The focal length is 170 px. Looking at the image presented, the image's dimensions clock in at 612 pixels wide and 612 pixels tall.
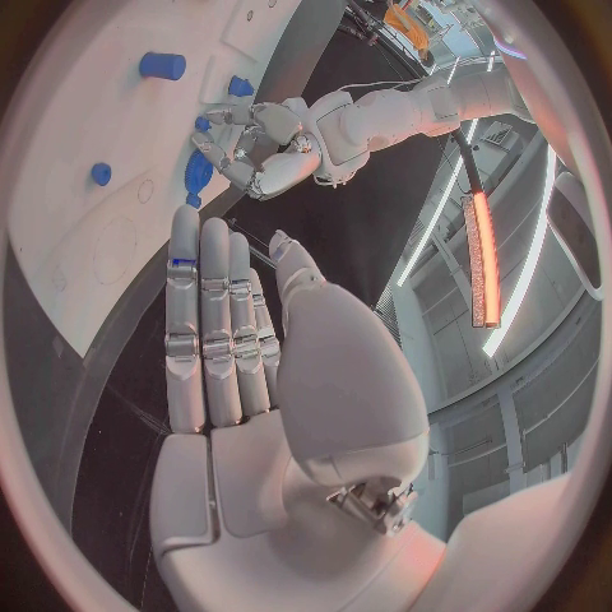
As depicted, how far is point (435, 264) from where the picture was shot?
2.839 meters

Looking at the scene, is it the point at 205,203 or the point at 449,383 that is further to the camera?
the point at 449,383

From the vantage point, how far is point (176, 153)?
0.493 ft

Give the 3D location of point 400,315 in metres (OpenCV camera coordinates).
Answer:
(1.421, 0.116, 2.201)

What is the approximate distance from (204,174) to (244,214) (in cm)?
95.0

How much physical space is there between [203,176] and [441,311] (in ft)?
11.824

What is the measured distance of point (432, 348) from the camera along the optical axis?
7.994ft

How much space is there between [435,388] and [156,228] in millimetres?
2980

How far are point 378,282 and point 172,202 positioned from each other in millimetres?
1390

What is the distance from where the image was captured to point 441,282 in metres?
2.621

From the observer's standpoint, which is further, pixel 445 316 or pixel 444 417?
pixel 445 316

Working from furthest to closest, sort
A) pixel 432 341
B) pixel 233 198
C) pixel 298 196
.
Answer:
pixel 432 341, pixel 298 196, pixel 233 198

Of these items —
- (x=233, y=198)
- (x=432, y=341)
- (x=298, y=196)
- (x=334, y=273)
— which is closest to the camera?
(x=233, y=198)

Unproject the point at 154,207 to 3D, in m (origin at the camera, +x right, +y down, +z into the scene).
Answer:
(-0.182, -0.099, 0.159)

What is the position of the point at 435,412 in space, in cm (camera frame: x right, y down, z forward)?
(164.3, 104.3, 156.9)

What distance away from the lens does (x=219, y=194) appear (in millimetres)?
339

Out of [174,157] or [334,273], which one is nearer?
[174,157]

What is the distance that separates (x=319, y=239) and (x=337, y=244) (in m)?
0.129

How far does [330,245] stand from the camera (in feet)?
3.816

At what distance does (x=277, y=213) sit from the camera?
1029mm

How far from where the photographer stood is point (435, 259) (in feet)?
9.254

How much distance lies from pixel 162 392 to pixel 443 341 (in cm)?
357.2

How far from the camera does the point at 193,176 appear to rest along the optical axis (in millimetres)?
193
